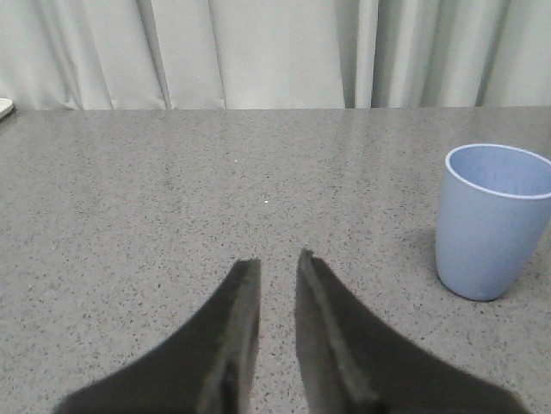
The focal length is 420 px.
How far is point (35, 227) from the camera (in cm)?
42.4
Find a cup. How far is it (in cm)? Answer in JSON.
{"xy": [494, 211], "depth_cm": 28.0}
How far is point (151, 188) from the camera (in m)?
0.485
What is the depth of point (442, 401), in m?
0.059
